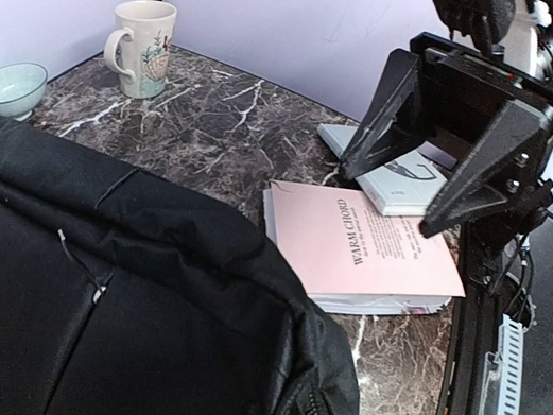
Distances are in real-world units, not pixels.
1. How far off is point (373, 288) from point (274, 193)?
about 0.154 m
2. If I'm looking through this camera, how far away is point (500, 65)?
about 0.165 m
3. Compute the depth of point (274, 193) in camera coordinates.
about 0.416 m
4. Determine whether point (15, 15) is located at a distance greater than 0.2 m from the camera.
yep
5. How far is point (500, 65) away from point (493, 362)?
about 0.366 m
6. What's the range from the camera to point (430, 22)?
about 0.541 m
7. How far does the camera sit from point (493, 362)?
about 0.368 m
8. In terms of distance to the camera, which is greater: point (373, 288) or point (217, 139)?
point (217, 139)
